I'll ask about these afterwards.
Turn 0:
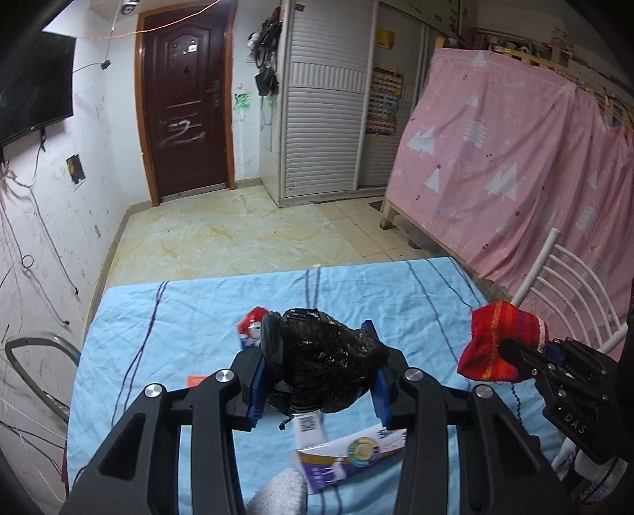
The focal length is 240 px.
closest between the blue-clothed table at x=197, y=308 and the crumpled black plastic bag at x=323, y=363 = The crumpled black plastic bag
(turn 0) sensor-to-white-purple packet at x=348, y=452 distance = 6.2 inches
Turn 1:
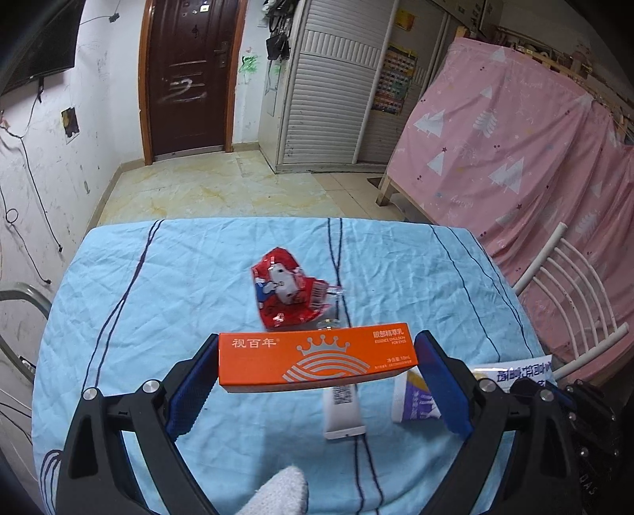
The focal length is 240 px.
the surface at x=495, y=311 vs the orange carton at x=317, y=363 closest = The orange carton at x=317, y=363
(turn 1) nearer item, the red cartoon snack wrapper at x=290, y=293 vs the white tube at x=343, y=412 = The white tube
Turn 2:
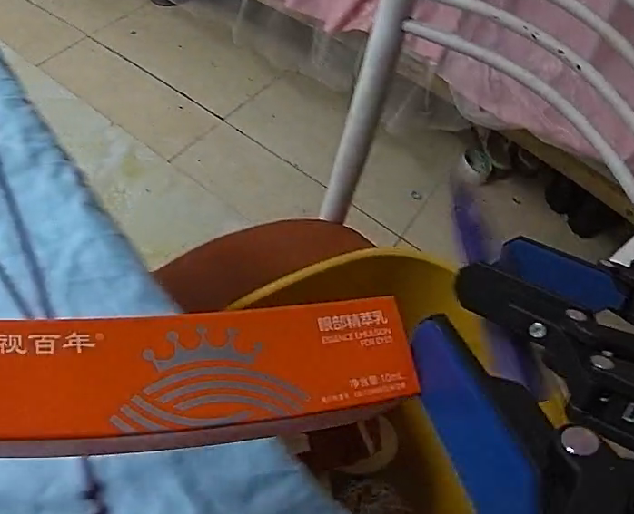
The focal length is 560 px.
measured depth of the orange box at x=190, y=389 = 3.8 inches
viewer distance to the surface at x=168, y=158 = 46.6 inches
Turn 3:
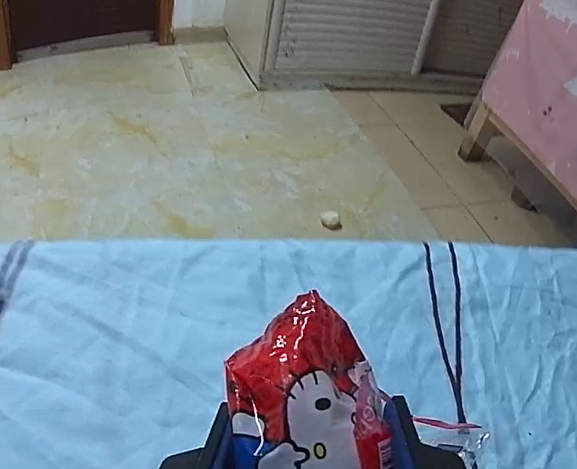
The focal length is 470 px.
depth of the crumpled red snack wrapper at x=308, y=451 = 3.7 inches
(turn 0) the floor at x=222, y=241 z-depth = 63.9 inches
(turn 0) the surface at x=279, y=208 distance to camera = 79.7 inches
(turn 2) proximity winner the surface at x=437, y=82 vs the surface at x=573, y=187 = The surface at x=437, y=82
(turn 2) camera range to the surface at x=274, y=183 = 47.6 inches
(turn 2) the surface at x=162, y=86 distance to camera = 51.4 inches
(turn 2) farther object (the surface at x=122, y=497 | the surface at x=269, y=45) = The surface at x=269, y=45
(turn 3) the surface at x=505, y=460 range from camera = 6.3 inches
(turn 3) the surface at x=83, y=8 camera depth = 76.2 inches
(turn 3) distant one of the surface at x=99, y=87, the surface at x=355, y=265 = The surface at x=99, y=87
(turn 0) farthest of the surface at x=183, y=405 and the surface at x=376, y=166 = The surface at x=376, y=166
